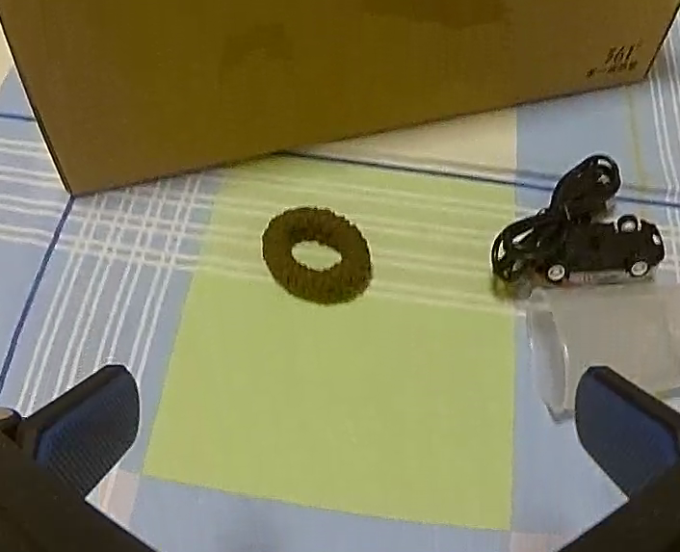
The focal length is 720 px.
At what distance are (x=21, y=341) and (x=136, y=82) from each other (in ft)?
0.411

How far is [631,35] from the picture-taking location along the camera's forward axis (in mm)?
355

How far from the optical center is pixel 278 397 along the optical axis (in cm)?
29.6

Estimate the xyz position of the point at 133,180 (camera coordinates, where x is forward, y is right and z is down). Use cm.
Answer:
(34.0, -10.1, -4.5)

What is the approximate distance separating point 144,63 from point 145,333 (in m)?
0.115

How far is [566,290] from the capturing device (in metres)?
0.313

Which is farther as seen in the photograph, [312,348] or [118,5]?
[312,348]

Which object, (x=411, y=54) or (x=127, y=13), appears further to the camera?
(x=411, y=54)

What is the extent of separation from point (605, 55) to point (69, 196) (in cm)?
29.4

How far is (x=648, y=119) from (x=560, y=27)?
0.311ft

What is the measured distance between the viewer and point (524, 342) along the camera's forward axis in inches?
12.34

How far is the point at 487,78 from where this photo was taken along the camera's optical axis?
1.151 feet

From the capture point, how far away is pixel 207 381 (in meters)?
0.297

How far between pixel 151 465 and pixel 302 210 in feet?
0.433

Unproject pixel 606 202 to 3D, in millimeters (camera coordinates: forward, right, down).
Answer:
(354, 138, -36)

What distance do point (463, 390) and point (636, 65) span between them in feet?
0.734

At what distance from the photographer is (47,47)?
252 mm

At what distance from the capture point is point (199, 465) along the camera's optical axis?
0.914ft

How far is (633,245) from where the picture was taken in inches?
12.42

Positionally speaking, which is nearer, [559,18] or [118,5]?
[118,5]

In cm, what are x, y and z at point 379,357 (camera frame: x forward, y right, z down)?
(30.7, 1.6, 3.5)
